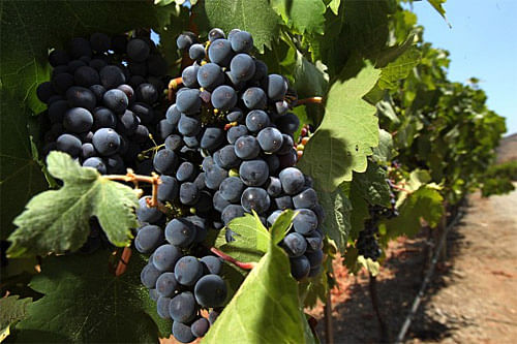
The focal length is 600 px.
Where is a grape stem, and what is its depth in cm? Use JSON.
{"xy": [142, 180], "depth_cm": 26.1}
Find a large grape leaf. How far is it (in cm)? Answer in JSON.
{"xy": [89, 304], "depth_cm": 29.7}
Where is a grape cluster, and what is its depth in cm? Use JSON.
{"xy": [104, 100], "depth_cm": 29.4}
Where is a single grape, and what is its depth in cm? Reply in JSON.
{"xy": [211, 291], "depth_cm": 27.0}
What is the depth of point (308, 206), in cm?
29.5
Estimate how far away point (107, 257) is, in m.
0.305
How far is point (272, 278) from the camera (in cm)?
24.8
